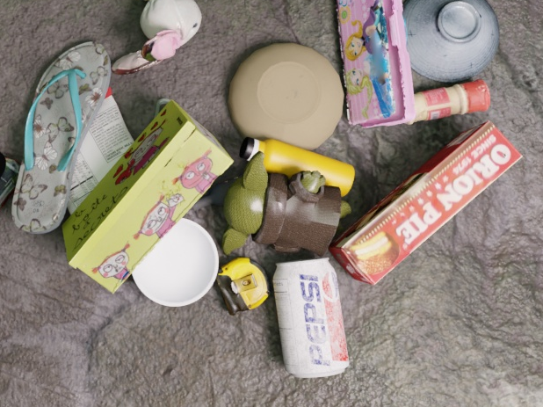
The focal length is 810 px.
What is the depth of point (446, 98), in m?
1.017
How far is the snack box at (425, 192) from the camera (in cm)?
98.7
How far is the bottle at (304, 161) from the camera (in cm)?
101.9
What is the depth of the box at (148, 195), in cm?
98.2
